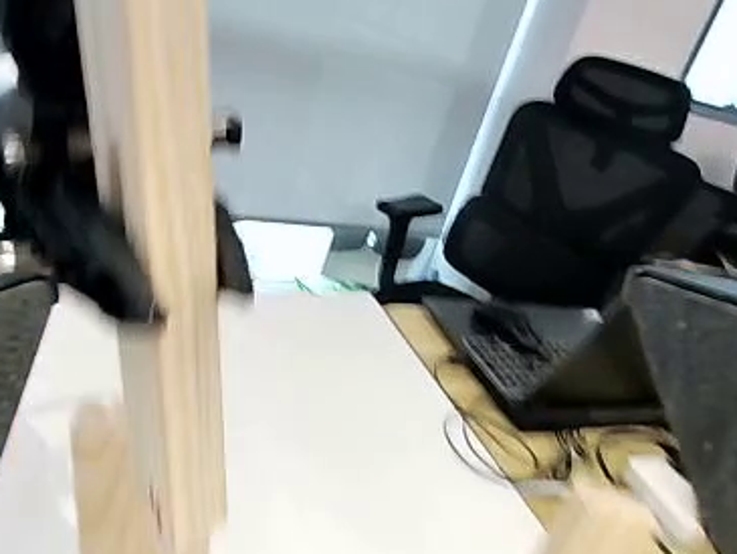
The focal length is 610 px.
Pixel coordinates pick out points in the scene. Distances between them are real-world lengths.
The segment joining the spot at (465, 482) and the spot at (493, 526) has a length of 4.9 cm.
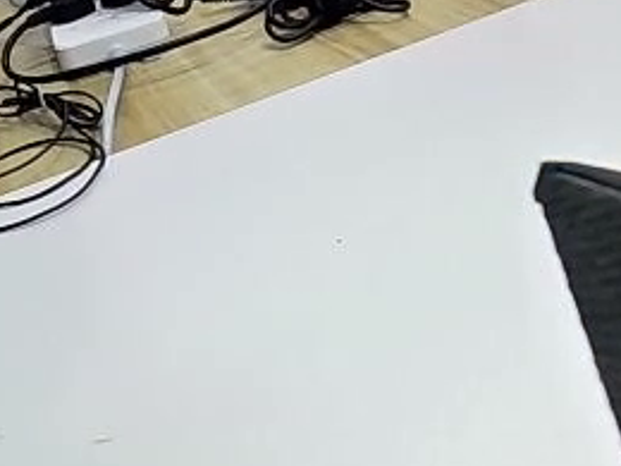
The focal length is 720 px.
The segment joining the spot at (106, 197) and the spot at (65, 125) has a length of 10.0 cm.
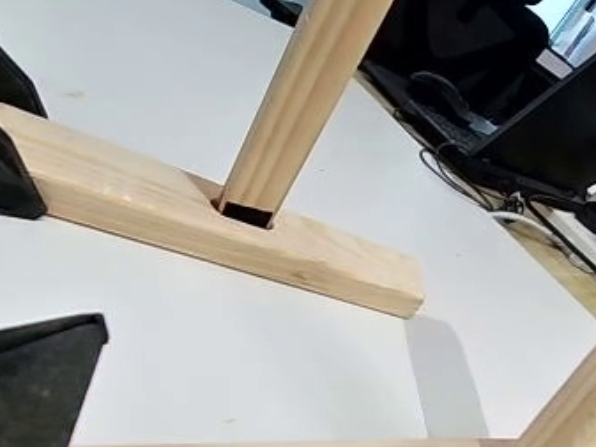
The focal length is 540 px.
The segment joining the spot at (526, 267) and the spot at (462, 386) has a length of 23.3 cm.
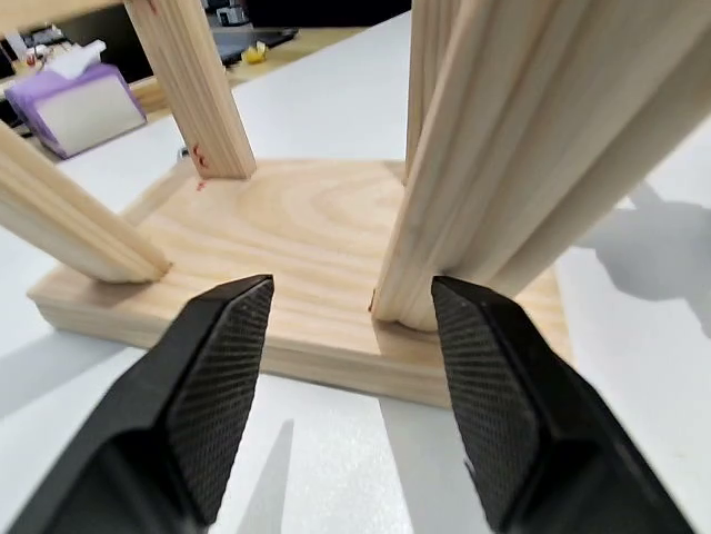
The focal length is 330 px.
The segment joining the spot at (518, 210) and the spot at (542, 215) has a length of 0.5 cm.
